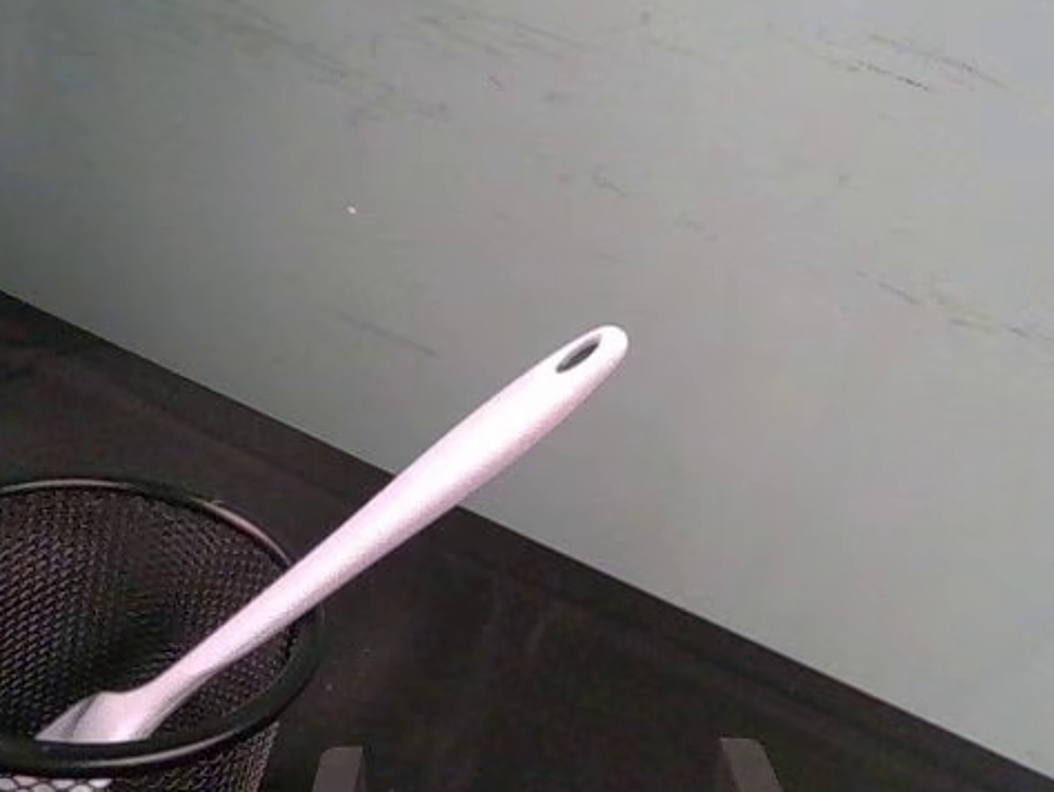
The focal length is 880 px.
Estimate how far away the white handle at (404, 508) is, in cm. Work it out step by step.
Physical size ≈ 13.2 cm
Edges: (161, 703), (623, 333)
Size in the image = √((623 - 161)² + (703 - 333)²) = 592 px
Depth = focal length × physical size / size in the image = 880 × 13.2 / 592 = 19.6 cm
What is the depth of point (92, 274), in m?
0.843
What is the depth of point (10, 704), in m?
0.212
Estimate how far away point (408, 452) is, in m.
0.804
